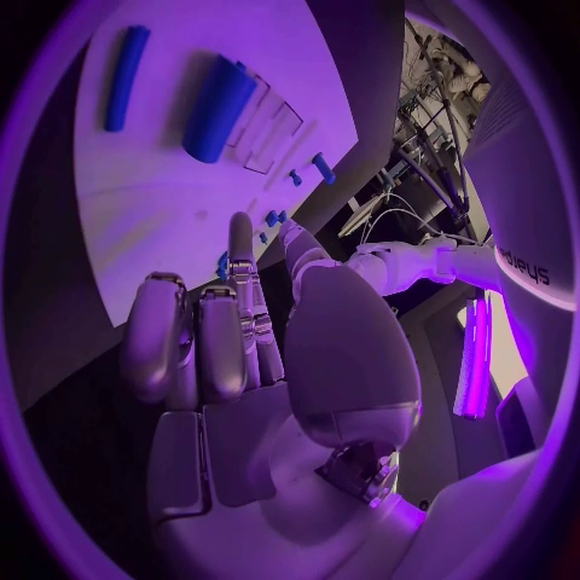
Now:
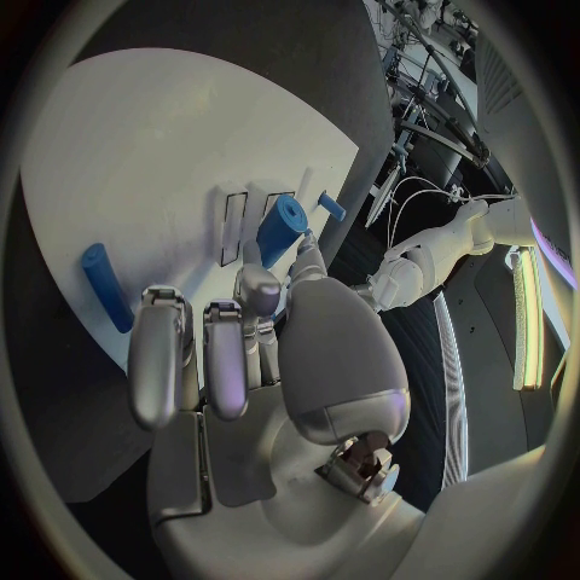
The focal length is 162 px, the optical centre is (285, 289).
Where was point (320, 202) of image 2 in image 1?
[315, 161]
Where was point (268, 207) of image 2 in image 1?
[281, 113]
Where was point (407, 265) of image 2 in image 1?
[376, 260]
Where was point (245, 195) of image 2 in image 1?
[268, 87]
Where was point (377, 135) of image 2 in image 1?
[376, 143]
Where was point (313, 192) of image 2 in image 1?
[311, 148]
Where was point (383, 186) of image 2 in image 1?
[364, 206]
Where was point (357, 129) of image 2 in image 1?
[362, 121]
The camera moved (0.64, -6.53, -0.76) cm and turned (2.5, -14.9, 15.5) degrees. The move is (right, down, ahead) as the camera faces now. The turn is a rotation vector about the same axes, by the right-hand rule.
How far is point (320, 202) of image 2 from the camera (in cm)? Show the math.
Match in image 1: (315, 161)
Lens distortion: too large to triangulate
Depth by eye: about 22.8 cm
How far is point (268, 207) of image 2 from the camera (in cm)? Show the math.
Match in image 1: (281, 113)
Lens distortion: too large to triangulate
Depth by eye: about 13.0 cm
